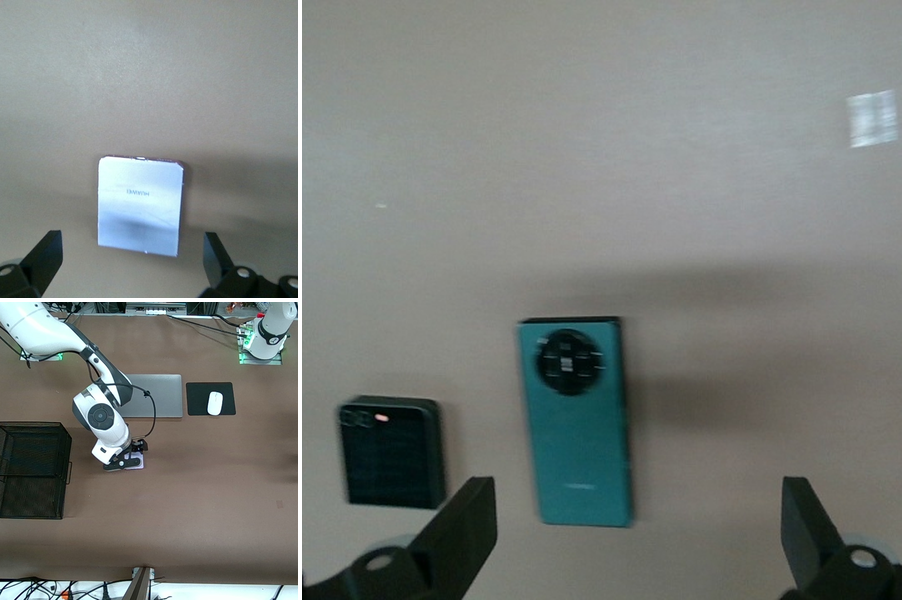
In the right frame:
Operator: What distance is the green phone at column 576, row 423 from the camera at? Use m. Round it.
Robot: 0.34 m
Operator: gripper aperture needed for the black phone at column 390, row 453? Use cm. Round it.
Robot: 7 cm
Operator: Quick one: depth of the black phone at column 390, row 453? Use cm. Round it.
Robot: 35 cm
